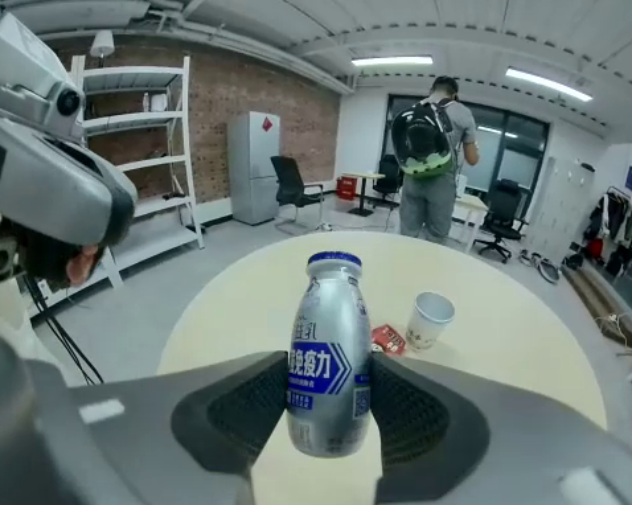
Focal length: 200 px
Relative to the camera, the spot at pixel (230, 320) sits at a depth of 1.2 ft.
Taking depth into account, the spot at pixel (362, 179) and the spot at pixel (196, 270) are 9.6 ft apart.
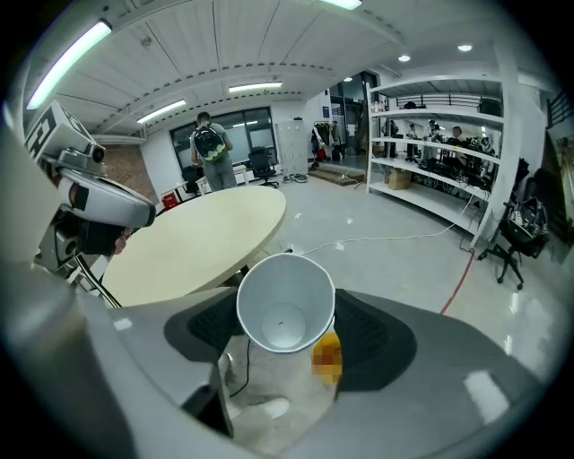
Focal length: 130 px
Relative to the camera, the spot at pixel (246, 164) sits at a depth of 16.0 ft.
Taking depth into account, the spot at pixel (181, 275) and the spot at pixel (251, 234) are 0.7 ft apart.
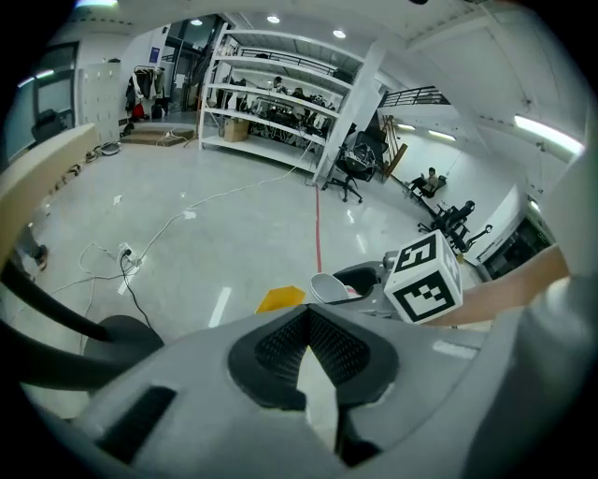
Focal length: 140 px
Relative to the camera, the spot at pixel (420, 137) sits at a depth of 13.3 ft.
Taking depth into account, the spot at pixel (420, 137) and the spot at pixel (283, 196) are 21.7 ft apart.
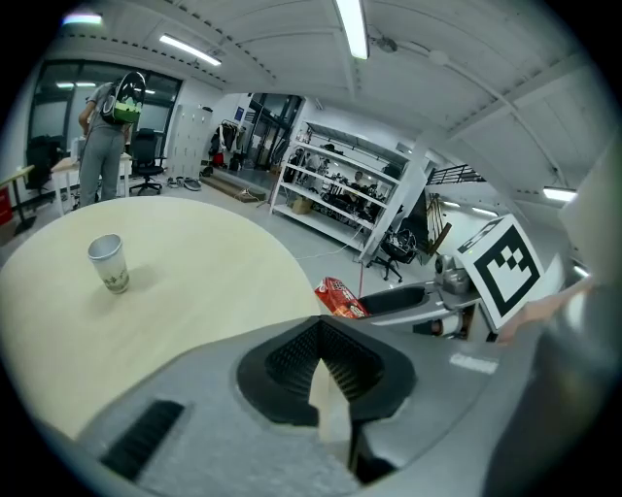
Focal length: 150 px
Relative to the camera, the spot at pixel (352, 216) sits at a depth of 7.9 ft.
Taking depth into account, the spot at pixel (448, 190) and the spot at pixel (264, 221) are 23.9 ft apart.
